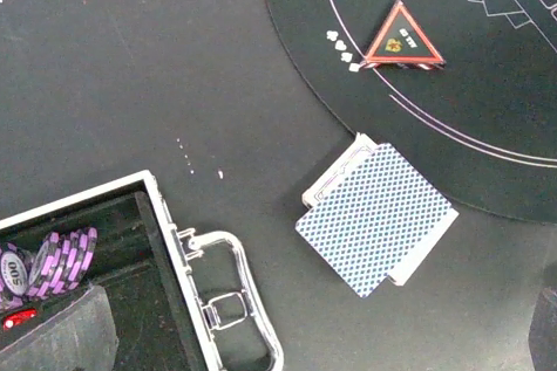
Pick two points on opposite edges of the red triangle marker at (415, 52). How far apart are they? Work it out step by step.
Physical span ≈ 5.6 cm
Edge pixels: (379, 32), (440, 67)
Apparent span = √((440 − 379)² + (67 − 32)²) = 70 px
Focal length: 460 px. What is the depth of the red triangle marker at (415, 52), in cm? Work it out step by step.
Distance = focal length × physical span / apparent span = 460 × 5.6 / 70 = 36.8 cm
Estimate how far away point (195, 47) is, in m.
0.361
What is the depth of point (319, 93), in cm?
35.7
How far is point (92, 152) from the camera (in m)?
0.330
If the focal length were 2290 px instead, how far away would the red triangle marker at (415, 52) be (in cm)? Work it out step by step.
Distance = focal length × physical span / apparent span = 2290 × 5.6 / 70 = 183.2 cm
